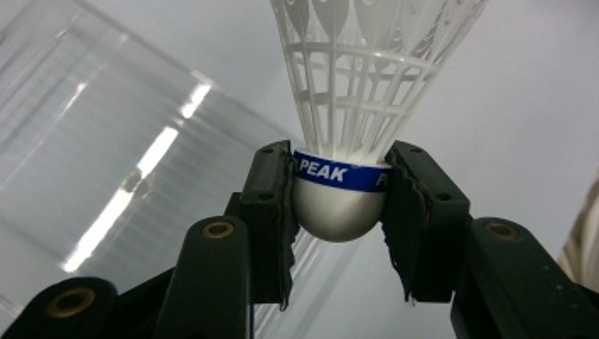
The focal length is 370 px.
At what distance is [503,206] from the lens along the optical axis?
302mm

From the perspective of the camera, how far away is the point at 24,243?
10.38 inches

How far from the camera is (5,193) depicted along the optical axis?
268 mm

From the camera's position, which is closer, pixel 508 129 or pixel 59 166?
pixel 59 166

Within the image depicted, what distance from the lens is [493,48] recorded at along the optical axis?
0.33m

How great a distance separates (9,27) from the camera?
0.941ft

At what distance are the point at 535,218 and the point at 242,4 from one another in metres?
0.31

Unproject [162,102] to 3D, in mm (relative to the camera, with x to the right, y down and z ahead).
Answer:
(-108, -53, 289)

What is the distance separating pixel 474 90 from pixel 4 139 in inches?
14.96

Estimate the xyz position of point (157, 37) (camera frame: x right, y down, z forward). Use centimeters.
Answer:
(-11.6, -10.8, 29.7)

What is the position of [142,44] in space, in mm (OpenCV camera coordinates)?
(-127, -101, 295)

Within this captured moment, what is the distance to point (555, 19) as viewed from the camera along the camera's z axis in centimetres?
33.7

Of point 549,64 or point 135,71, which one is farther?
point 549,64

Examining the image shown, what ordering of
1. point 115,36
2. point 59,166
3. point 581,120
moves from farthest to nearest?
point 581,120
point 115,36
point 59,166

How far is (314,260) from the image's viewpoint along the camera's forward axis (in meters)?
0.28

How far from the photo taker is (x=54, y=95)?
281 mm

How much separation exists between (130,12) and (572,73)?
0.39 meters

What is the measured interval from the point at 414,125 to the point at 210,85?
17.2cm

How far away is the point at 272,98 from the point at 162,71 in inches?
3.56

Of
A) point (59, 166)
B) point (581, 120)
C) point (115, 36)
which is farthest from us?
point (581, 120)

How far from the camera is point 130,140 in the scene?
0.28m

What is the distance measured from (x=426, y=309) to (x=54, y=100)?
1.076ft
